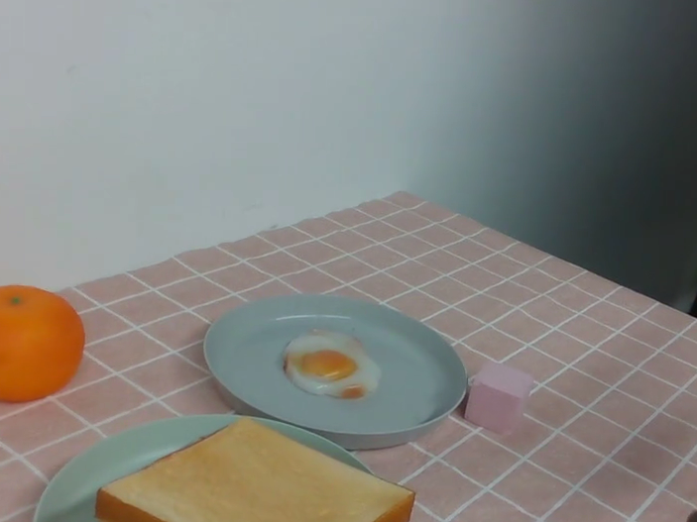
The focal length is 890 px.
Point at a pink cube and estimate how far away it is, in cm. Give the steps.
Location: (502, 386)
Opposite edges: (485, 427), (508, 367)
Apparent span = sqrt((508 - 485)^2 + (427 - 367)^2) = 64 px
Real span ≈ 4.6 cm
Distance = focal length * real span / apparent span = 890 * 4.6 / 64 = 64.0 cm
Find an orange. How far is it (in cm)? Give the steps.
Location: (17, 332)
Opposite edges: (15, 285), (15, 401)
Apparent span = 401 - 285 = 116 px
Real span ≈ 7.0 cm
Distance = focal length * real span / apparent span = 890 * 7.0 / 116 = 53.7 cm
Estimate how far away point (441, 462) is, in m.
0.588
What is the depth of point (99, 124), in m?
0.644
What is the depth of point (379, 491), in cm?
46.7
